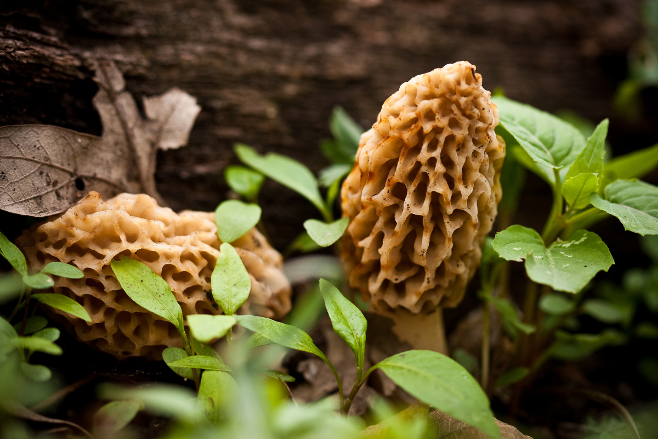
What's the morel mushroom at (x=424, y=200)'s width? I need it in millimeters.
I'd estimate 41 mm.
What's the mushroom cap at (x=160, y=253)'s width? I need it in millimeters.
I'd estimate 42 mm.
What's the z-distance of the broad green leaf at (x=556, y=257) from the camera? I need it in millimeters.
It's roughly 137 mm from the lens.
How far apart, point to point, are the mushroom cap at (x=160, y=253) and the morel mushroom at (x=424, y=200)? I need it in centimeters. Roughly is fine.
That's roughly 7 cm.
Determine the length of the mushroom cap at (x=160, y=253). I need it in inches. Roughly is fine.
It's about 3 in long.
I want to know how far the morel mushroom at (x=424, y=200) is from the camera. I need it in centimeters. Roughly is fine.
15 cm from the camera.
